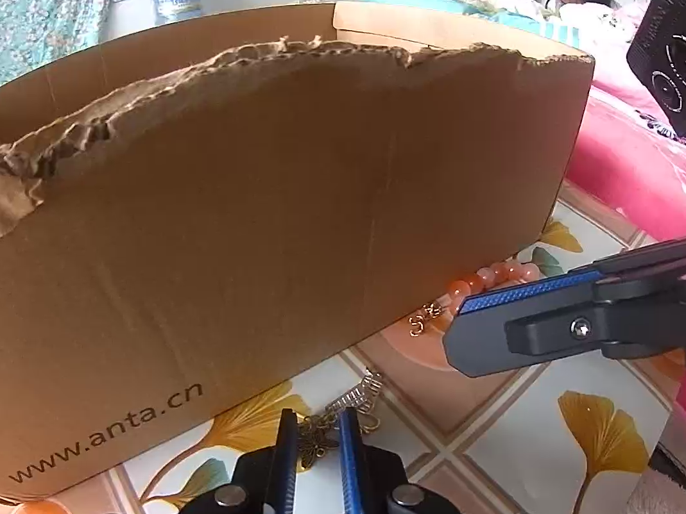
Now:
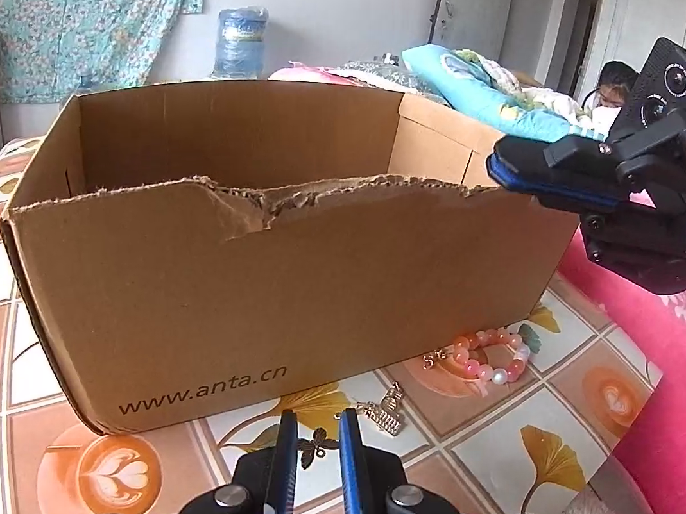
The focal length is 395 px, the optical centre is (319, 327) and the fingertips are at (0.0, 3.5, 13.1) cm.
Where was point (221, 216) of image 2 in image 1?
out of view
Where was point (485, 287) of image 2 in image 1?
[476, 207]
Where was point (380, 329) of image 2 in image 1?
[328, 299]
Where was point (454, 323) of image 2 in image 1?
[442, 266]
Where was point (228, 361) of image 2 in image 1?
[109, 398]
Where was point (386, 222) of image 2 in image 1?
[273, 134]
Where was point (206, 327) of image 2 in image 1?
[48, 365]
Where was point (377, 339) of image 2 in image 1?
[329, 312]
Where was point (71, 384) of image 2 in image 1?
out of view
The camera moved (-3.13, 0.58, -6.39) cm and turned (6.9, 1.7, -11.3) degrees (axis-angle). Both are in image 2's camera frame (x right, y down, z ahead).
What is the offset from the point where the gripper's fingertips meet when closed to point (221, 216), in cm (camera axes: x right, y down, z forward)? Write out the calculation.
Match in image 1: out of view, so can't triangulate
Estimated depth ~ 11.3 cm
Right of the camera ~ -2.9 cm
Down from the camera ~ -3.3 cm
Offset = (right, down, depth) - fingertips = (-2.9, -3.3, 11.3) - (0.0, 3.5, 13.1) = (-2.9, -6.8, -1.8) cm
Between the fingers? no
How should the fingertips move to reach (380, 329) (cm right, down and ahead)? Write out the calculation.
Match in image 1: (328, 299)
Lens distortion: small
Corrected for the turn = (328, 299) rotated by (-6.9, -1.7, 11.3) degrees = (317, 347)
Disparity in x = 317 - 380 = -63 px
Pixels from centre = 317 - 319 = -2 px
Depth = (focal length * move right - pixels from centre * move ahead) / disparity = (395 * (-3.13) - (-2) * (-6.39)) / (-63) = (-1236.35 - 12.78) / (-63) = -1249.13 / (-63) = 19.8 cm
Right of the camera = (x - centre x) * depth / focal length = (380 - 319) * 19.8 / 395 = 3.1 cm
Down from the camera = (y - centre y) * depth / focal length = (329 - 327) * 19.8 / 395 = 0.1 cm
Offset = (right, down, depth) - fingertips = (3.1, 0.1, 19.8) - (0.0, 3.5, 13.1) = (3.1, -3.4, 6.7) cm
Between the fingers? no
